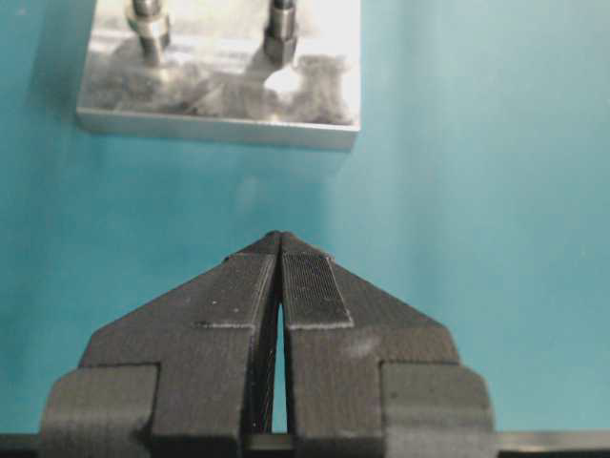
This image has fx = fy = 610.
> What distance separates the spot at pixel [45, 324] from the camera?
292 mm
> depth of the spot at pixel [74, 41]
349 mm
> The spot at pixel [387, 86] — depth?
351 mm
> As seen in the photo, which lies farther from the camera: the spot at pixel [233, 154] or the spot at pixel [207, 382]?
the spot at pixel [233, 154]
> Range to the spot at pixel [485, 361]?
299 mm
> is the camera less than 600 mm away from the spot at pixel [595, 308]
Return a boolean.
true
